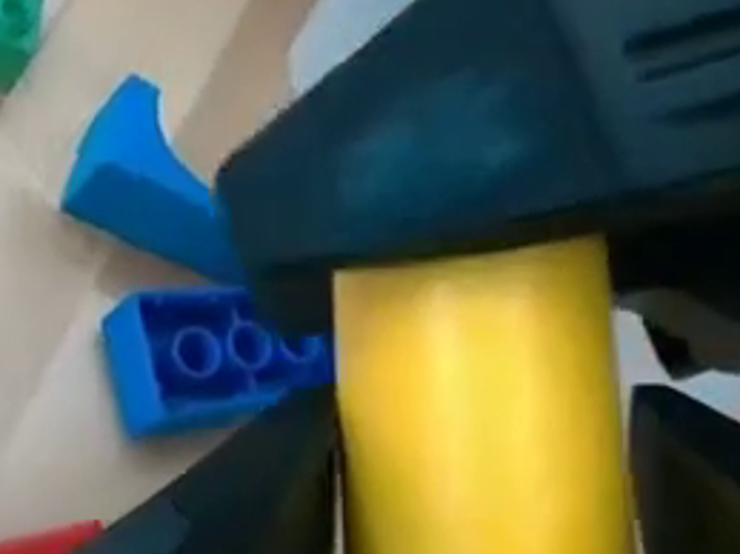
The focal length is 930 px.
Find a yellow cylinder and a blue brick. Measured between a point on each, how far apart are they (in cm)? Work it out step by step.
Yellow cylinder: at (487, 475), depth ≈ 8.7 cm
Blue brick: at (207, 369), depth ≈ 23.1 cm
Difference in the image plane ≈ 5.3 cm
Depth difference = 23.1 - 8.7 = 14.4 cm
Straight-line distance = √(difference in the image plane² + depth difference²) = √(5.3² + 14.4²) = 15.3 cm
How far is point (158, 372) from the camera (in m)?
0.226
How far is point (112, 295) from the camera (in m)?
0.246
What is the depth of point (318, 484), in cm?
8.5
